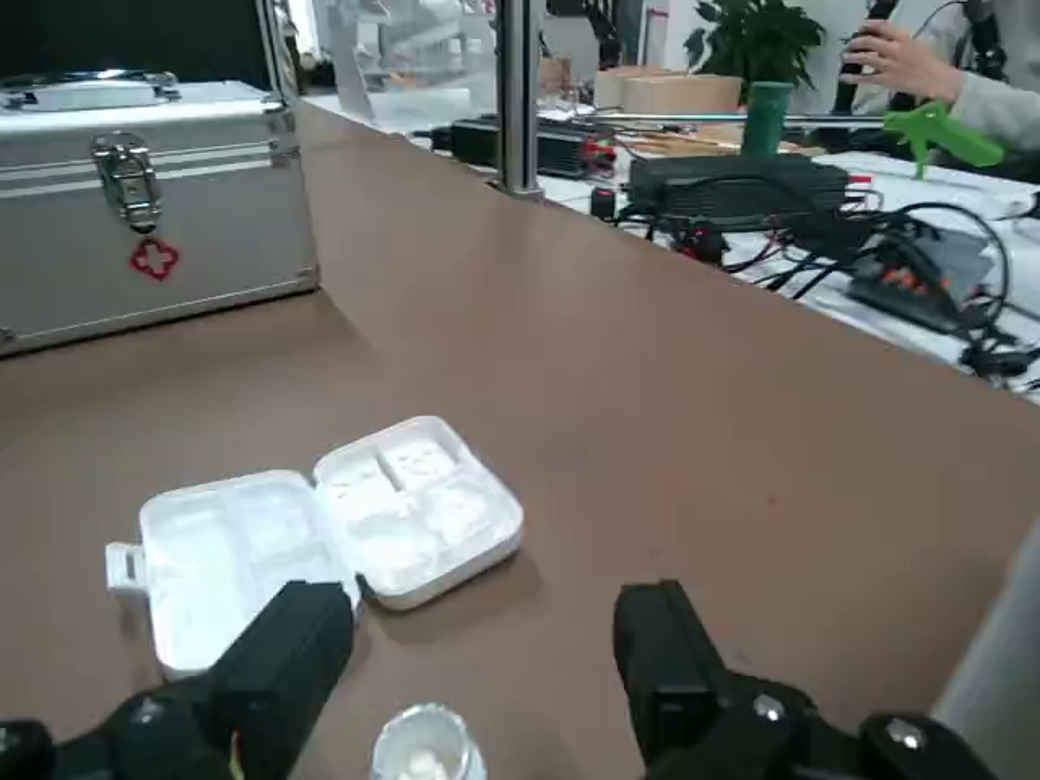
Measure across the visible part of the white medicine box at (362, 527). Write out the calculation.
True size ≈ 15.4 cm
Edge pixels: (147, 593), (503, 485)
Size in the image = √((503 − 147)² + (593 − 485)²) = 372 px
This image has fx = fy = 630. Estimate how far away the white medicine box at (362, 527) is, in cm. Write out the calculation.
Distance from the camera = focal length × true size ÷ size in the image = 630 × 15.4 ÷ 372 = 26.1 cm
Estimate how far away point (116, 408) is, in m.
0.402
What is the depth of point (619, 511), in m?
0.326
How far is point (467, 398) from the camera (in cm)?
41.4
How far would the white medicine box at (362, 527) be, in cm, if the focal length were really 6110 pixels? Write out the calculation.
Distance from the camera = focal length × true size ÷ size in the image = 6110 × 15.4 ÷ 372 = 252.9 cm
